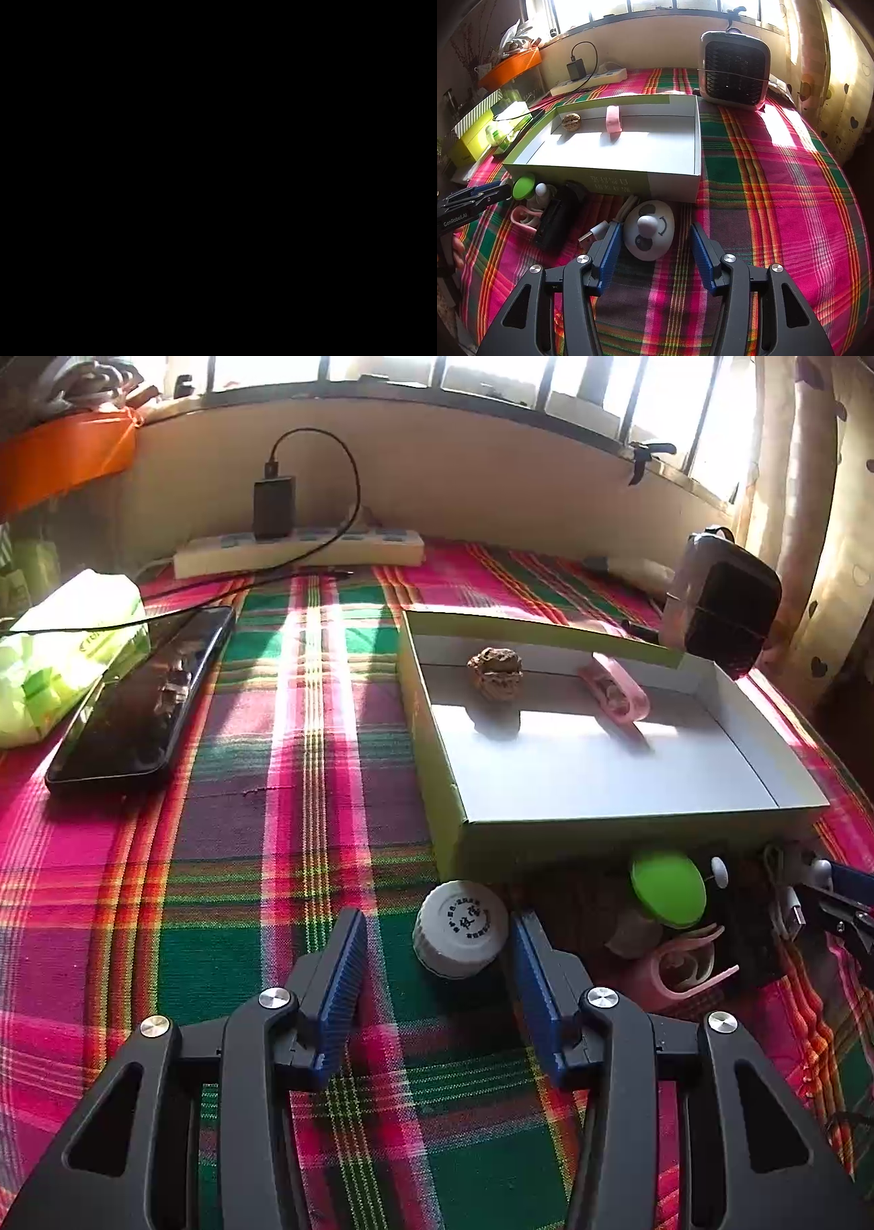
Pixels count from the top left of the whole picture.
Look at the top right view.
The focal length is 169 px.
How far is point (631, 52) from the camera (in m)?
0.427
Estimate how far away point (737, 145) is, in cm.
18.3
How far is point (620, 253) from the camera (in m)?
0.120
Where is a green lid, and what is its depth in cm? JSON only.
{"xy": [524, 187], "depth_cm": 13.4}
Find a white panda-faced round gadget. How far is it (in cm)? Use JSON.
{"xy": [649, 230], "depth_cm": 10.7}
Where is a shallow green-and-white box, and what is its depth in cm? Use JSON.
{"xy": [601, 170], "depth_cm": 12.7}
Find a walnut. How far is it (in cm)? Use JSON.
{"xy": [571, 122], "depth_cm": 22.4}
